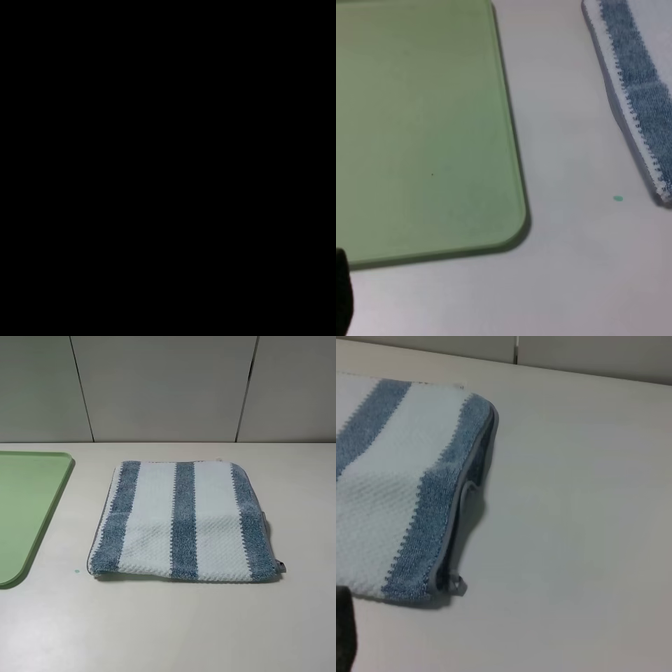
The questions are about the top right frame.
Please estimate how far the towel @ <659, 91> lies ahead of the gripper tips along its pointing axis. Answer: Around 33.3 cm forward.
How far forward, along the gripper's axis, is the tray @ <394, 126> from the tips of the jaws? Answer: Something like 32.6 cm.
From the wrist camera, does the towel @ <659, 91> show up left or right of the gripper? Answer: That's right.
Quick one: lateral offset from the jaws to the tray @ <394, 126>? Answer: Maybe 12.1 cm to the left.
